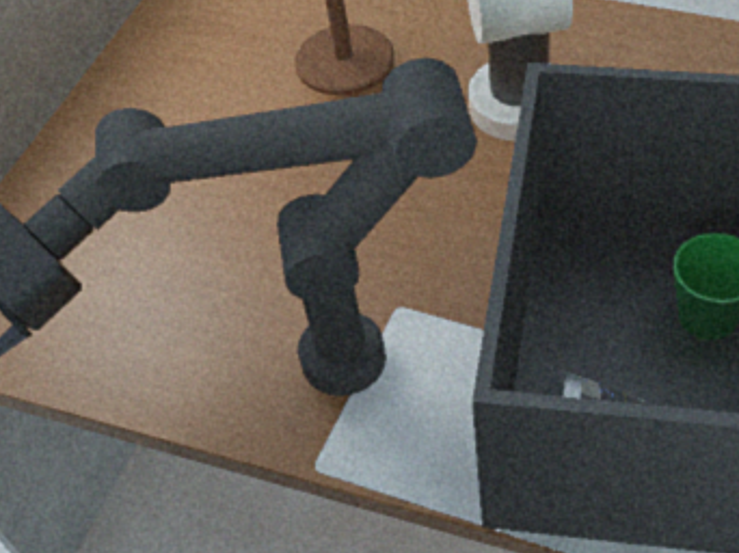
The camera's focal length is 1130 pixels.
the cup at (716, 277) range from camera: 1.16 meters
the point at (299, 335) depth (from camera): 1.22 meters
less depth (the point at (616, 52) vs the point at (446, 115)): the point at (446, 115)
